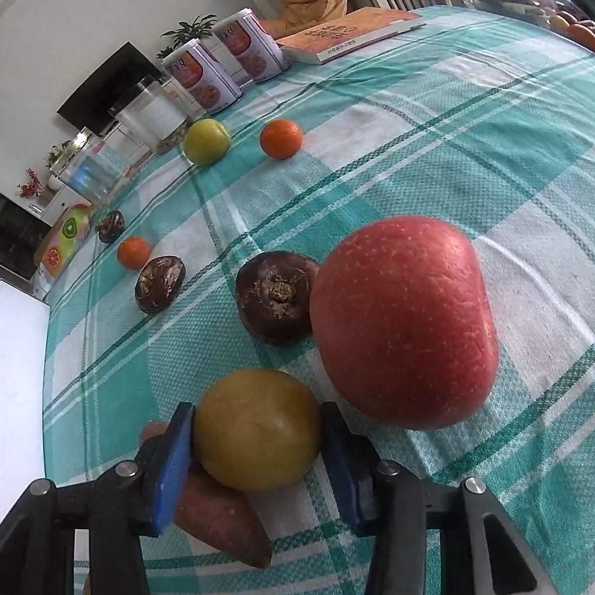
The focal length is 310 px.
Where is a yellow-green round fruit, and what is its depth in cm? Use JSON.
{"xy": [257, 430], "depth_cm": 9.5}
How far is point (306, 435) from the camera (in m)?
0.10
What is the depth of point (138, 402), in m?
0.20
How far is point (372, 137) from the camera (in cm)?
17.7
